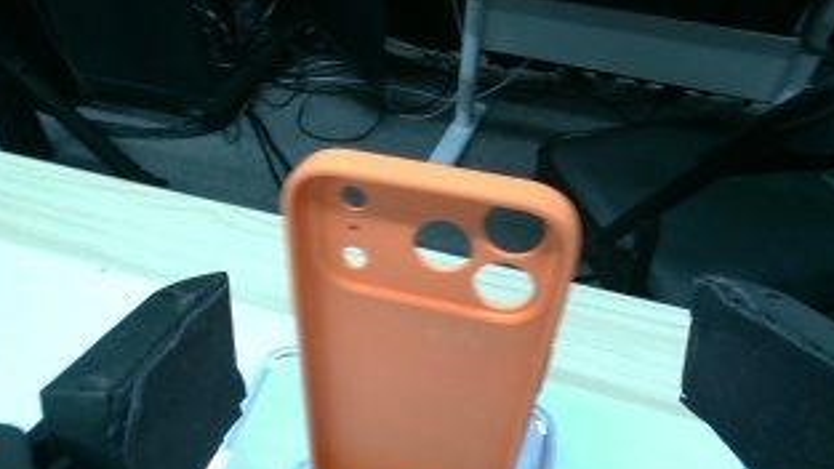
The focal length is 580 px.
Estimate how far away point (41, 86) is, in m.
1.329
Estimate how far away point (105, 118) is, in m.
1.634
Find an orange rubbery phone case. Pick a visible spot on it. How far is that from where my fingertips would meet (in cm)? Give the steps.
Where the fingertips would meet: pixel (454, 302), depth ≈ 11.2 cm
Orange rubbery phone case: pixel (427, 329), depth ≈ 17.0 cm
Forward = object depth - fingertip depth = 17.0 - 11.2 = 5.8 cm
Right of the fingertips ≈ -0.3 cm
Down from the fingertips ≈ 1.1 cm
Straight-line distance = √(forward² + right² + down²) = √(5.8² + (-0.3)² + 1.1²) = 5.9 cm
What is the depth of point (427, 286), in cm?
16.4
